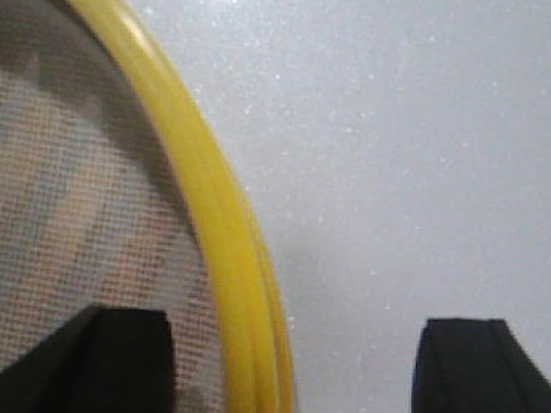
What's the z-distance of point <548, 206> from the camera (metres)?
0.18 metres
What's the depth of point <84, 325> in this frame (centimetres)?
11 centimetres
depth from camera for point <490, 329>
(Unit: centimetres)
11 centimetres
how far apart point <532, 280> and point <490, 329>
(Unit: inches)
3 inches
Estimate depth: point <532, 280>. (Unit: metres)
0.17 metres
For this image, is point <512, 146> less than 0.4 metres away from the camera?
Yes
